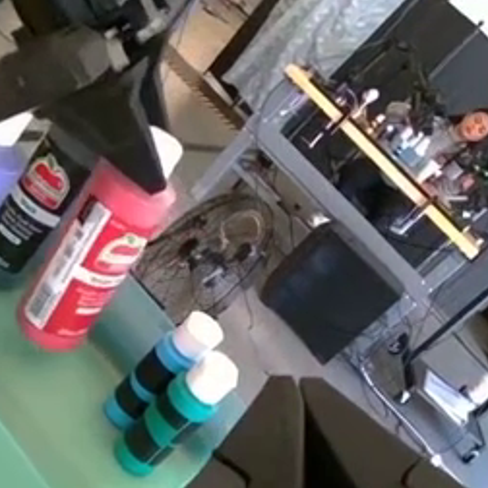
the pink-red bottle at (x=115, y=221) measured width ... 0.046 m
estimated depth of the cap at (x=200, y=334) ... 0.414 m
